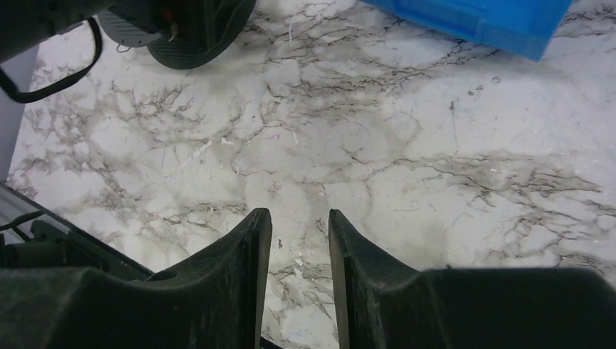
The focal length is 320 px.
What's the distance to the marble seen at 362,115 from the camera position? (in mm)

283 millimeters.

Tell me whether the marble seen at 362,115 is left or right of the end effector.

Right.

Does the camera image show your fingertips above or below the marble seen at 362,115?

Below.

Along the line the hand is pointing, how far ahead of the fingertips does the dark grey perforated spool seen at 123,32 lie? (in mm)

261 millimeters.

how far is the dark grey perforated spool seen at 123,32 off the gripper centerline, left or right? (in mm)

Left: 200 millimeters.

